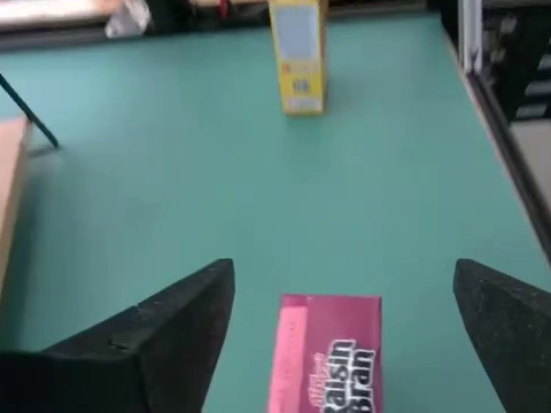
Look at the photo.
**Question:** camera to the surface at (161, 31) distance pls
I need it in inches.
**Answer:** 20.2

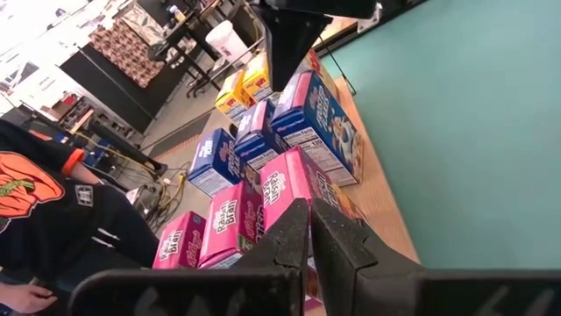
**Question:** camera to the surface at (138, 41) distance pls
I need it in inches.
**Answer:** 200.0

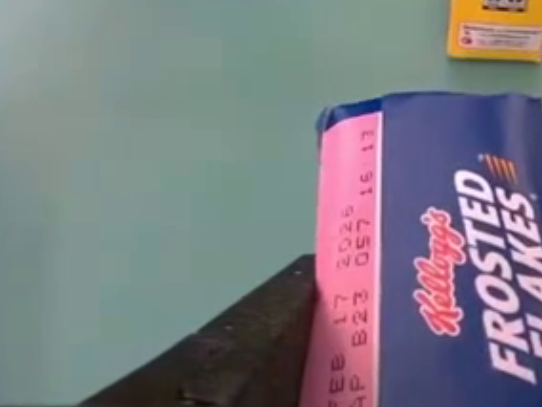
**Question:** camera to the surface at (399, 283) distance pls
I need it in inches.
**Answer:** 3.5

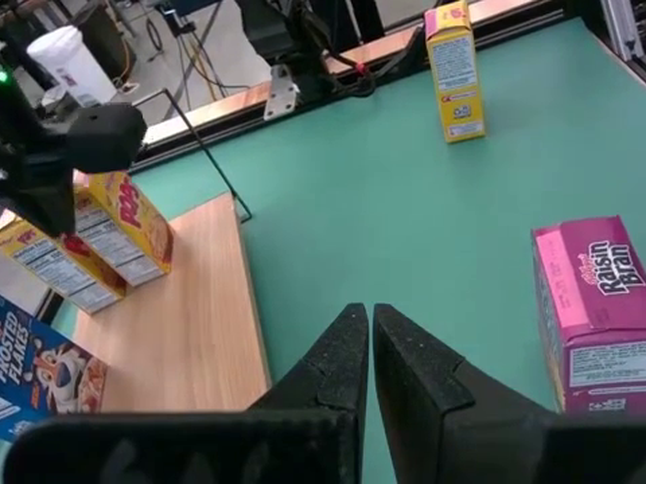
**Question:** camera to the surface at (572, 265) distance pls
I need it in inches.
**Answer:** 7.9

